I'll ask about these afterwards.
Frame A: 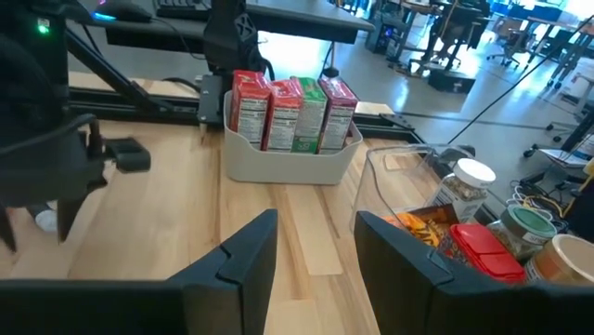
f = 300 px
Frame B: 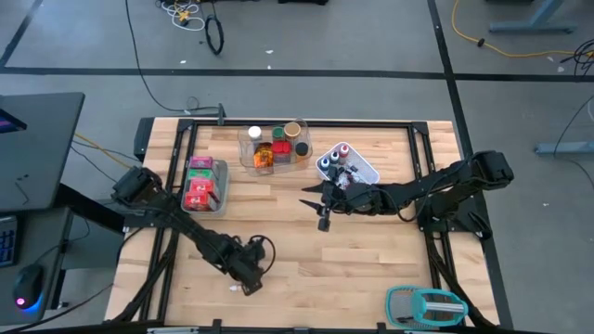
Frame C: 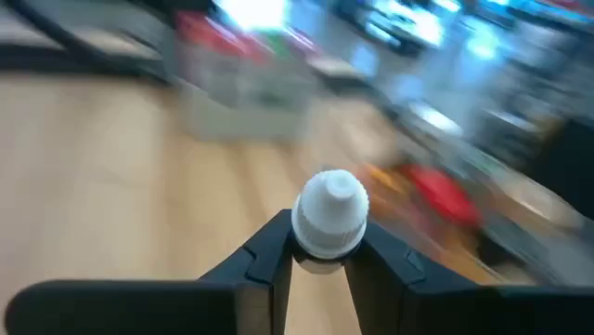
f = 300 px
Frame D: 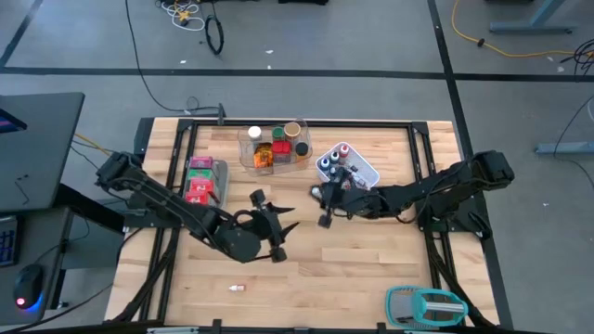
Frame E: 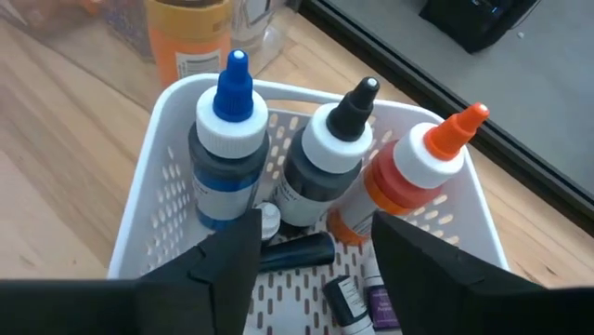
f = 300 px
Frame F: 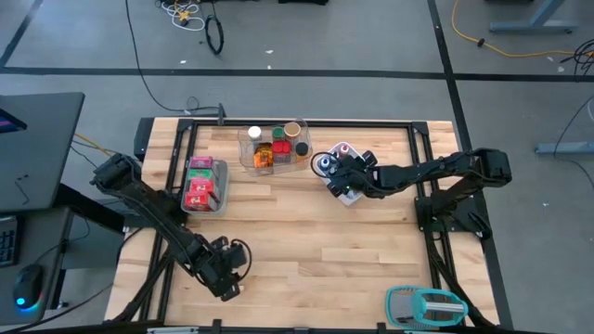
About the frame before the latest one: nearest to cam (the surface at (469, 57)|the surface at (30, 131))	The surface at (30, 131)
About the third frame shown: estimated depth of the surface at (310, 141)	470 millimetres
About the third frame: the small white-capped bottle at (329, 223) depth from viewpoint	76 millimetres
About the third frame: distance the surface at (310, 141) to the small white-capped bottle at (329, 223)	398 millimetres
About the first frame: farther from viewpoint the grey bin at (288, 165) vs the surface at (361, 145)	The surface at (361, 145)
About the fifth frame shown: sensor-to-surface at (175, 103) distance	129 millimetres
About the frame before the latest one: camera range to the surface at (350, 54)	304 millimetres
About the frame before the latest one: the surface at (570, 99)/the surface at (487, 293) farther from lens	The surface at (570, 99)
